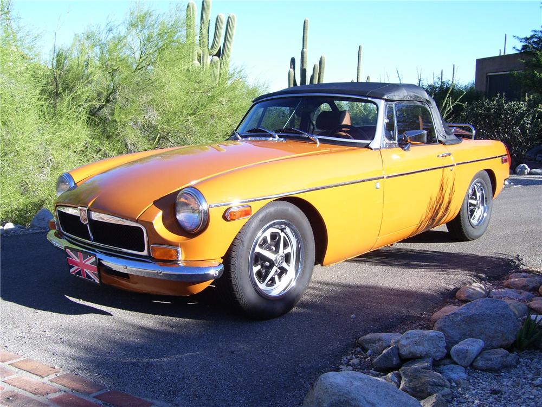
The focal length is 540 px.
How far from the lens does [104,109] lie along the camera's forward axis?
956cm

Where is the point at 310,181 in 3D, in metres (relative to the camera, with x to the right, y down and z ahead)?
(0.29, -0.16, 3.84)

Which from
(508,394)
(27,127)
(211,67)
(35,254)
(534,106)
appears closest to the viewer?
(508,394)

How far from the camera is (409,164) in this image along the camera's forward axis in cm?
472

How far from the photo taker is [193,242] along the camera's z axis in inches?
129

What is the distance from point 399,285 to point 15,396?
9.80ft

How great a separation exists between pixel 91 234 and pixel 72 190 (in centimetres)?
57

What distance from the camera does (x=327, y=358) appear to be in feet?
10.3

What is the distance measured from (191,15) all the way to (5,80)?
623 cm

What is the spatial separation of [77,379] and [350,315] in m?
1.88

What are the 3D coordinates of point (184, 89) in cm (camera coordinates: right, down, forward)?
(-170, -222, 1050)

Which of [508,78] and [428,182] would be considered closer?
[428,182]

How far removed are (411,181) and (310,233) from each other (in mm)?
1330

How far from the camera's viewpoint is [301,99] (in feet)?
16.8

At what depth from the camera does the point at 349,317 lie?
3.78 meters

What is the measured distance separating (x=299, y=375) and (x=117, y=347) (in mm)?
1113

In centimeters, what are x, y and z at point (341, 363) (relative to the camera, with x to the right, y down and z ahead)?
(41, 92, 308)

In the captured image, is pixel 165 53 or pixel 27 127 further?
pixel 165 53

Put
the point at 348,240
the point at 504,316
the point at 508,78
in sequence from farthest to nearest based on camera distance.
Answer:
the point at 508,78
the point at 348,240
the point at 504,316

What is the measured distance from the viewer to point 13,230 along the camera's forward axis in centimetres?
643

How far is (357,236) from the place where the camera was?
4.28 m

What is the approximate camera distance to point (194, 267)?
3.28 meters

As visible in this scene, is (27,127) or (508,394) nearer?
(508,394)
